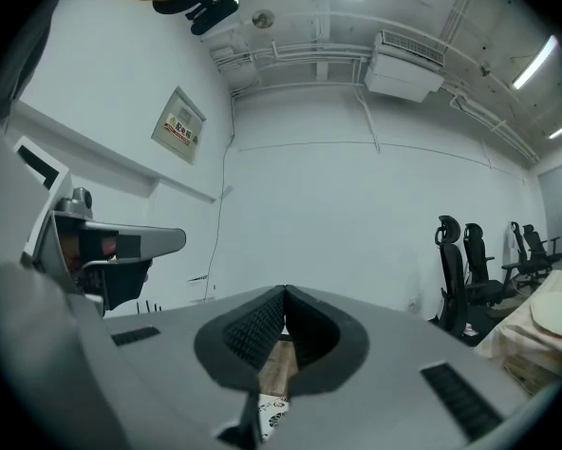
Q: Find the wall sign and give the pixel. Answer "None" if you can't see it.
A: column 177, row 125
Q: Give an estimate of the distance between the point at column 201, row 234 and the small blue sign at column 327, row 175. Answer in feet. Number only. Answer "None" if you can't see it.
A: None
